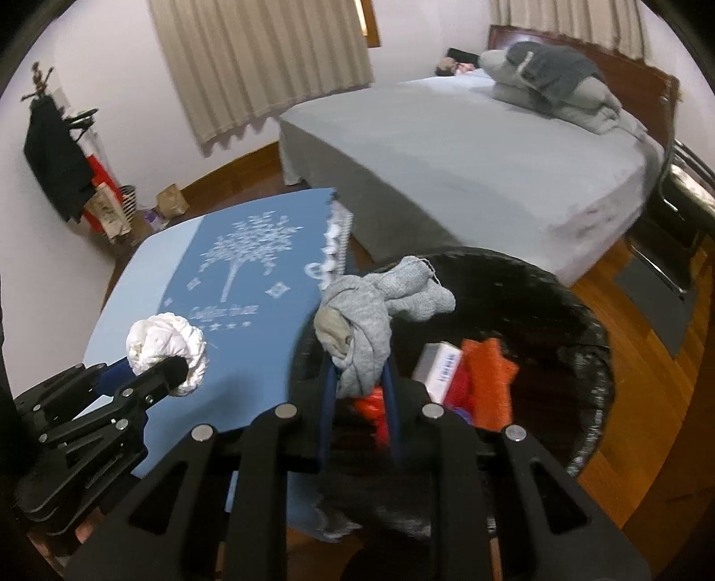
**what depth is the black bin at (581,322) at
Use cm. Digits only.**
22.6

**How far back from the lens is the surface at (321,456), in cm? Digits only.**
6.5

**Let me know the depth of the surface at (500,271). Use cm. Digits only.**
32.2

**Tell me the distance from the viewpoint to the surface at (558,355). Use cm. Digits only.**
23.9

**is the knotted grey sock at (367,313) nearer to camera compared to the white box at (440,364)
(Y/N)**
Y

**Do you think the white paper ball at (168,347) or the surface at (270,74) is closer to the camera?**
white paper ball at (168,347)

